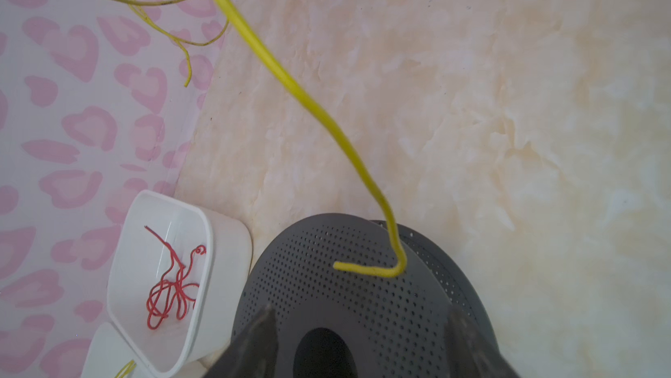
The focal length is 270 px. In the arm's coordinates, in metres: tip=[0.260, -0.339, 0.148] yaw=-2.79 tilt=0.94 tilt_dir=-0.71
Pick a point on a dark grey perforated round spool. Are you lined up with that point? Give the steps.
Dark grey perforated round spool: pixel (386, 315)
Where the gripper would land if it went straight down: (428, 298)
Gap right in the image ~ -0.027 m
Gap up in the image ~ -0.010 m
Image right, in the arm's axes = (cos(yaw), sin(yaw)) = (cos(-2.79), sin(-2.79)) = (-0.939, -0.344)
Image up, in the arm's axes = (-sin(yaw), cos(yaw)) = (0.344, -0.939)
Move = gap right * image right + gap up * image up = -0.027 * (-0.939, -0.344) + (-0.010) * (0.344, -0.939) = (0.022, 0.019) m
Goal = tip + move = (0.260, -0.339) + (0.022, 0.019) = (0.282, -0.320) m
Length of the move = sqrt(0.022**2 + 0.019**2) = 0.029 m
Lined up (within 0.02 m)? 0.029 >= 0.02, so no
